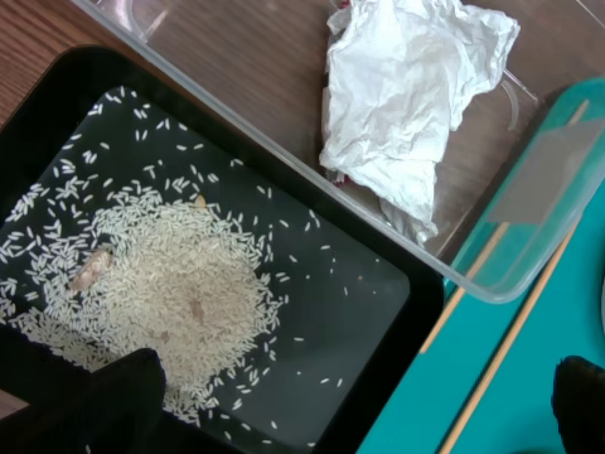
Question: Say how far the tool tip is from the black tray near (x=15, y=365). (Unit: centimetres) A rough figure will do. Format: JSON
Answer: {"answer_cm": 25}

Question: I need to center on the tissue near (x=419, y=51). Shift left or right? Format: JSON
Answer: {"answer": "right"}

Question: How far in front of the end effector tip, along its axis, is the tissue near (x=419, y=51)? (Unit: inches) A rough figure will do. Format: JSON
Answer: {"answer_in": 8}

